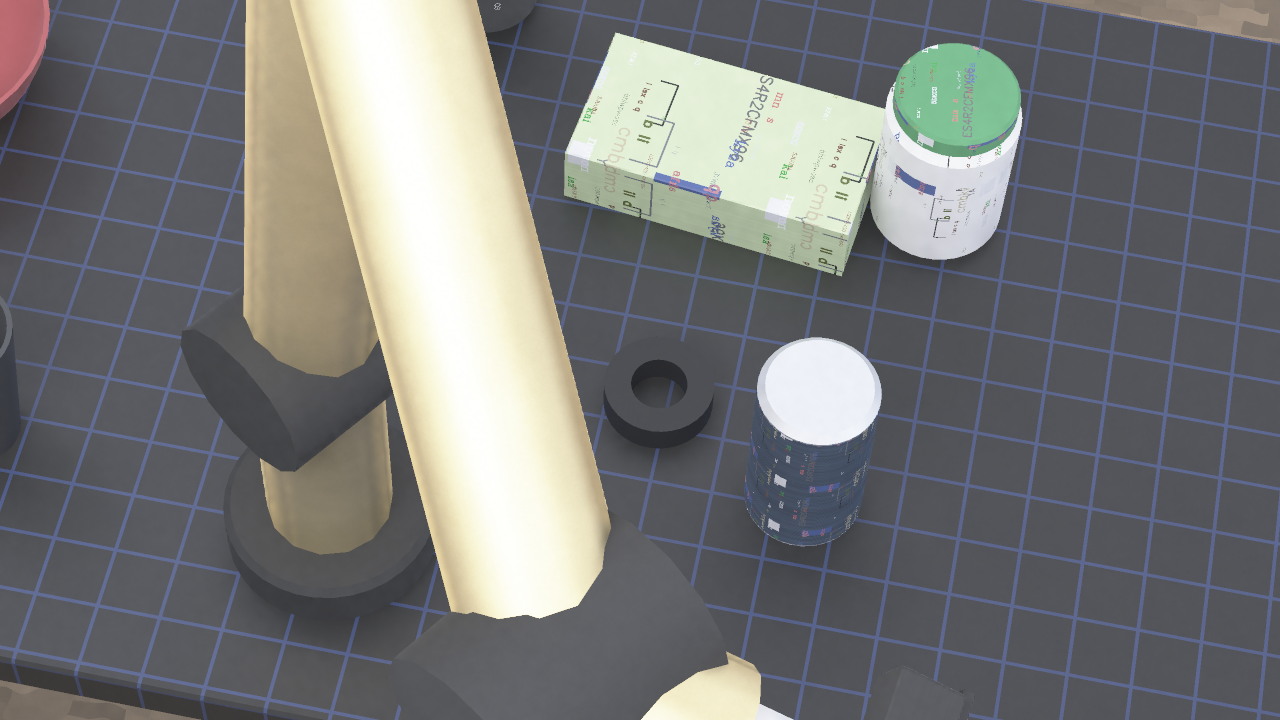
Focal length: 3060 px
### Find the distance between the jar at column 946, row 151 and the camera. No need to be exact.
1.7 meters

### Give me the depth of pixel column 429, row 26. No need to be exact.
1.1 meters

### Compute the depth of the box at column 725, row 153 in camera coordinates. No need to be exact.
1.8 meters

### From the camera, how far is pixel column 42, row 23? No need to be exact.
1.8 meters

